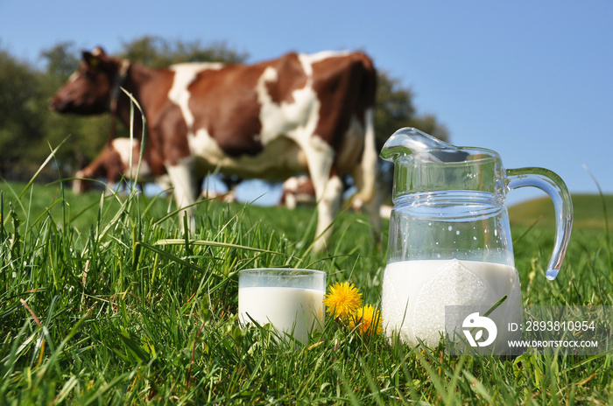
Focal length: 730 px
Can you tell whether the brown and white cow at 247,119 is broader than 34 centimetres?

yes

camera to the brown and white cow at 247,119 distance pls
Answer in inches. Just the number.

183

